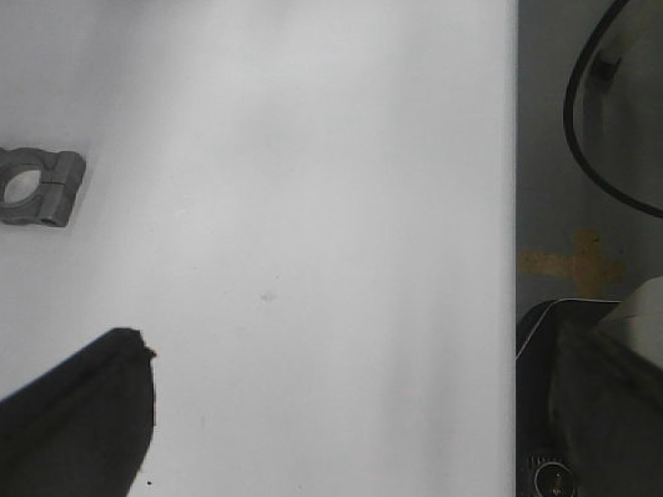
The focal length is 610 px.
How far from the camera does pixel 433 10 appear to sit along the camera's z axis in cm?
34.4

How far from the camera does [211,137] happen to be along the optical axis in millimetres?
322

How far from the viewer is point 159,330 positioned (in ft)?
0.93

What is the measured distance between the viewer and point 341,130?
1.041 feet

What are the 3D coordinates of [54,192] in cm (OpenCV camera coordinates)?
(-13.5, -2.7, 30.2)

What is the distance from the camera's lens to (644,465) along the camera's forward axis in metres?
0.08

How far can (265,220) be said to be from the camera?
300 mm

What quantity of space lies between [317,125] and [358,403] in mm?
144

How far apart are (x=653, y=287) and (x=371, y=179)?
677mm

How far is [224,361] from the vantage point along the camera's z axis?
0.28 meters

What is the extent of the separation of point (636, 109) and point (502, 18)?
3.136 ft

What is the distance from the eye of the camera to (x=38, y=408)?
77 millimetres

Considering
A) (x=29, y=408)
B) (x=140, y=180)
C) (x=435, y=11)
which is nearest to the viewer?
(x=29, y=408)

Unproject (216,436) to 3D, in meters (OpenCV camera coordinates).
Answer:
(-0.048, 0.079, 0.263)

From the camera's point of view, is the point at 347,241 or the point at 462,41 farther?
the point at 462,41

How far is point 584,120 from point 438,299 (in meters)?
1.01

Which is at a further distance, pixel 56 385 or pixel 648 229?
pixel 648 229

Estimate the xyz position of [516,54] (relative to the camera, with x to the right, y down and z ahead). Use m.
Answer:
(0.101, -0.106, 0.330)

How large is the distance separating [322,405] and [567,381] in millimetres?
173

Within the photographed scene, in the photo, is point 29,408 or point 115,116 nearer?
point 29,408

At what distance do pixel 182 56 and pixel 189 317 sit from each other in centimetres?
15.4

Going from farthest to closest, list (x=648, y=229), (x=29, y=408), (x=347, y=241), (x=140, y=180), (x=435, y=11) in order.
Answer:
(x=648, y=229) → (x=435, y=11) → (x=140, y=180) → (x=347, y=241) → (x=29, y=408)

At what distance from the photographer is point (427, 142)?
0.31 meters
